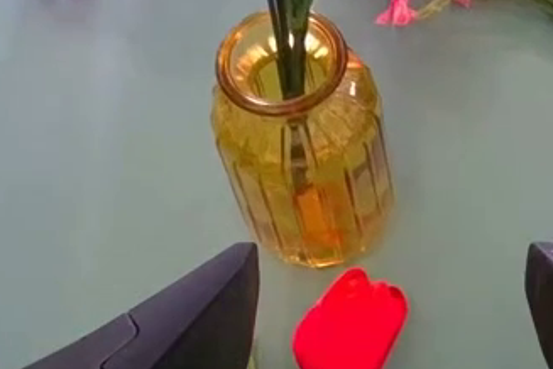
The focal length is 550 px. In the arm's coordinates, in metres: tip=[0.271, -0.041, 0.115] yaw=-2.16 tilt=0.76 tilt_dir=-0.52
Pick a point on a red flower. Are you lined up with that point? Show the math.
Red flower: pixel (349, 330)
Spot straight below the gripper: (402, 344)
Error right in the picture ≈ -0.020 m
Error up in the picture ≈ 0.003 m
Picture right, in the arm's axes = (cos(yaw), sin(yaw)) = (cos(-2.16), sin(-2.16)) = (-0.556, -0.831)
Picture up, in the arm's axes = (-sin(yaw), cos(yaw)) = (0.831, -0.556)
Move = error right × picture right + error up × picture up = -0.020 × (-0.556, -0.831) + 0.003 × (0.831, -0.556) = (0.014, 0.015) m
New position = tip + move = (0.271, -0.041) + (0.014, 0.015) = (0.285, -0.026) m
Length of the move = √(0.014² + 0.015²) = 0.021 m
Lined up (within 0.02 m)? 0.021 ≥ 0.02, so no
